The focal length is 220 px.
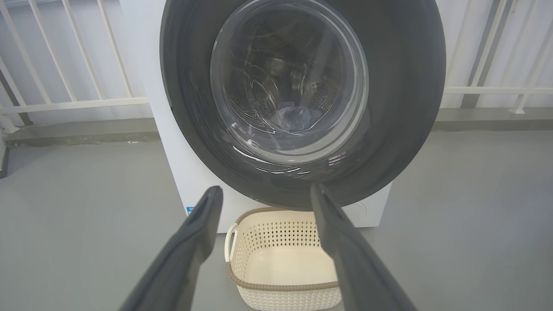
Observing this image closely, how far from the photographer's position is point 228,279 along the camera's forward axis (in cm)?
55.3

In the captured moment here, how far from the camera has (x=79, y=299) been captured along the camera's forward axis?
510mm

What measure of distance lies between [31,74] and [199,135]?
4.543ft

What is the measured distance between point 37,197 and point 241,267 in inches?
37.26

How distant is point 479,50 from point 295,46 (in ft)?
4.417

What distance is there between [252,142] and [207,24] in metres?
0.250

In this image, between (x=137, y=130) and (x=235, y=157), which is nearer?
(x=235, y=157)

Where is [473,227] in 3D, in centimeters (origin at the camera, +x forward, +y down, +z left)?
(65.7, 21.8, -59.4)

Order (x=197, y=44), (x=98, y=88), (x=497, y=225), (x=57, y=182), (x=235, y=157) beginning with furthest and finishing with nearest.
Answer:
(x=98, y=88)
(x=57, y=182)
(x=497, y=225)
(x=235, y=157)
(x=197, y=44)

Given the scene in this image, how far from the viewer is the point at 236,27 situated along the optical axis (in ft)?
1.308

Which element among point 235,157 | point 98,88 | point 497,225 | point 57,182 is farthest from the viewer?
point 98,88

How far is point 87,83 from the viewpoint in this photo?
3.807ft

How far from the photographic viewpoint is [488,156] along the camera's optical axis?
1.009m

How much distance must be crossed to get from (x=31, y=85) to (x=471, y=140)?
2.441 metres

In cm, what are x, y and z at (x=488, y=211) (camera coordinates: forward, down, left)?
(70.9, 18.4, -69.7)

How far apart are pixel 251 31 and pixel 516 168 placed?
1.221 metres

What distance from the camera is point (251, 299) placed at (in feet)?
1.417

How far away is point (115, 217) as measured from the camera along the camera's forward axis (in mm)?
741

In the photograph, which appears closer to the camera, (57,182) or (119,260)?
(119,260)

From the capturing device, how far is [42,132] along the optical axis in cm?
124.5

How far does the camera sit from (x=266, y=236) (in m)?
0.603

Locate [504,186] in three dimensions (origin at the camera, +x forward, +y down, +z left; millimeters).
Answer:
(818, 117, -871)

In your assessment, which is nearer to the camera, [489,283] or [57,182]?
[489,283]
